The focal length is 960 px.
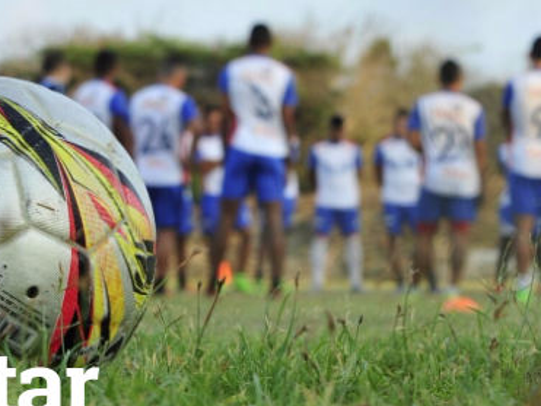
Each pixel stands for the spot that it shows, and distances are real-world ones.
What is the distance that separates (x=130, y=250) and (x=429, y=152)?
7.16m

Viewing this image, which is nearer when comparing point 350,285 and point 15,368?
point 15,368

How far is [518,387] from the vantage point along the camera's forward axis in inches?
110

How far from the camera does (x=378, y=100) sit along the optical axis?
23.8m

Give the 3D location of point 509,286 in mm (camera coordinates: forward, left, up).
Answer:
(3142, -778, -273)

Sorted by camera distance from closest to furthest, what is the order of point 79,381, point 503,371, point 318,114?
point 79,381 < point 503,371 < point 318,114

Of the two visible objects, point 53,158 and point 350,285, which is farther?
point 350,285

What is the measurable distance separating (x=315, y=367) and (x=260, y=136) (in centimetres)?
569

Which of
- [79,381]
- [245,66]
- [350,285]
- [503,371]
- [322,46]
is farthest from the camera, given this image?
[322,46]

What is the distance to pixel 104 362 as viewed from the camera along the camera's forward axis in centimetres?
319

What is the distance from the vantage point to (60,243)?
2961 millimetres

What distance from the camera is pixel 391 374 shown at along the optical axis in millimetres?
3169

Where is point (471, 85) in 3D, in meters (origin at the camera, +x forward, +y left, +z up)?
(27.04, -5.63, 3.28)

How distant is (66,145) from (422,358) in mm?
1430

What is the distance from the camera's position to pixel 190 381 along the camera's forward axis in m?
2.93

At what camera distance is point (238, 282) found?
10546mm

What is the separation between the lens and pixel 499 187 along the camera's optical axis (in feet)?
71.7

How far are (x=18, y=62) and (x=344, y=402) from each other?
2323 centimetres

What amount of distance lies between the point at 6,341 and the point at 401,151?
11.0 m

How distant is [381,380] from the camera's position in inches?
120

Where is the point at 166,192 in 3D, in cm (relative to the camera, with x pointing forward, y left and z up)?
(1004, 108, 11)

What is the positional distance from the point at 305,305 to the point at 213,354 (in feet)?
4.09

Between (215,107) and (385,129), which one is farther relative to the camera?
(385,129)
